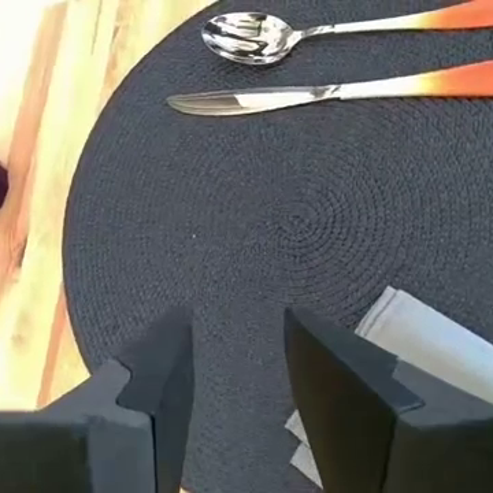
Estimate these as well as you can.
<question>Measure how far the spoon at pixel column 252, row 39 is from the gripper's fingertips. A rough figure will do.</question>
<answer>Roughly 27cm.</answer>
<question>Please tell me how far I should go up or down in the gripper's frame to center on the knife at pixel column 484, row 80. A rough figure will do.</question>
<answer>6cm up.</answer>
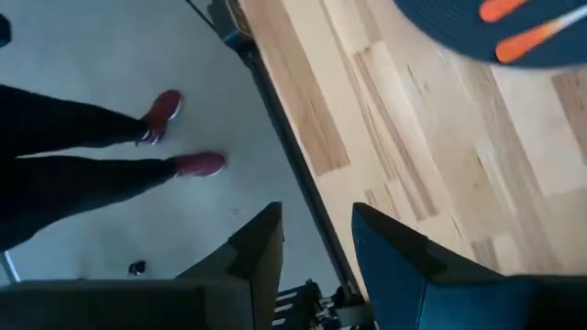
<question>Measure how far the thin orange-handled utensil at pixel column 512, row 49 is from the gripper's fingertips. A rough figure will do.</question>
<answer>Roughly 33cm.</answer>
